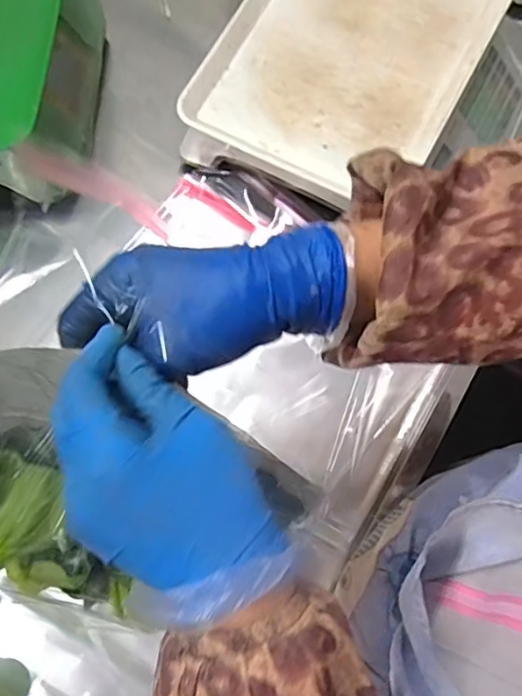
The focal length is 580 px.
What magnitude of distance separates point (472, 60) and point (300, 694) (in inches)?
21.32

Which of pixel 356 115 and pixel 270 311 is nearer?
pixel 270 311

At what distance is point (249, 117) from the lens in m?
0.534

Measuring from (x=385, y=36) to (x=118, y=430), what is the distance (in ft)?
1.662

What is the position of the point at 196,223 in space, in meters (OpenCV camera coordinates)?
(-0.066, -0.115, 0.583)

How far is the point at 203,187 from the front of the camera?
0.589 meters

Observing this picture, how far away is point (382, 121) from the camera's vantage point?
0.549 m

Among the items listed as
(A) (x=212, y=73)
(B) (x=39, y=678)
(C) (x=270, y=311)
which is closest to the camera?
(C) (x=270, y=311)

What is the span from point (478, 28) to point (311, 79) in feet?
0.528

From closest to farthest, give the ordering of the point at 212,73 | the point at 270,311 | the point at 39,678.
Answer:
the point at 270,311 < the point at 39,678 < the point at 212,73

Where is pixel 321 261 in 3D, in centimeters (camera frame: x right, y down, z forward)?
(2.5, -3.6, 26.8)

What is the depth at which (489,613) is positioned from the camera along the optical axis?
245mm

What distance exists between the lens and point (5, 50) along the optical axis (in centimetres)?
51.1

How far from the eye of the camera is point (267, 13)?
1.874ft

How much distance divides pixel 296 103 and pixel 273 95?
0.071 ft

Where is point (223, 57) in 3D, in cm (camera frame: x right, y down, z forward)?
(-3.8, -24.8, 55.1)

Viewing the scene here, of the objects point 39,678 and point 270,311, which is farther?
point 39,678

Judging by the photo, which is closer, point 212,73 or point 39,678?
point 39,678

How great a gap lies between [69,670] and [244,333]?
0.345 m

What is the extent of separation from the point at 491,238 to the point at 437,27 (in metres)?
0.398

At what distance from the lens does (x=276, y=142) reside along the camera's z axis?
0.531m

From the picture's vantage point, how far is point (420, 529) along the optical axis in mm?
394

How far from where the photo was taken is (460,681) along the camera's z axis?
0.782 feet
